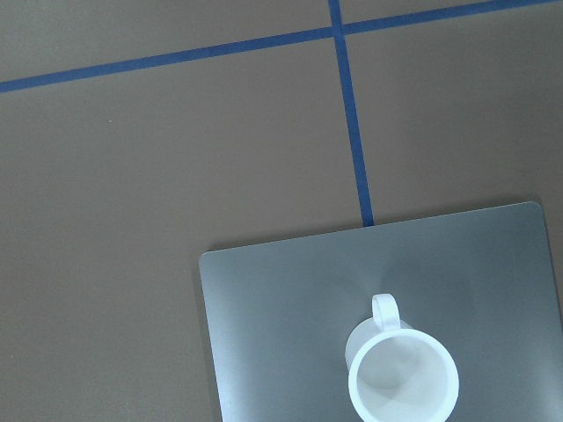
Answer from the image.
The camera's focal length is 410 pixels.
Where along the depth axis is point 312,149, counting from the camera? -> The camera is 37.5 cm from point 312,149.
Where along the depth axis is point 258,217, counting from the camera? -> The camera is 37.6 cm from point 258,217.
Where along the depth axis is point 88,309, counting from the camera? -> The camera is 38.0 cm from point 88,309.
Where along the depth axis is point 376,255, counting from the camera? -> The camera is 36.6 cm from point 376,255.
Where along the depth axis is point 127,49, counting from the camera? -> The camera is 38.3 cm from point 127,49.
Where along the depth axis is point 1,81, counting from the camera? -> The camera is 38.7 cm from point 1,81.
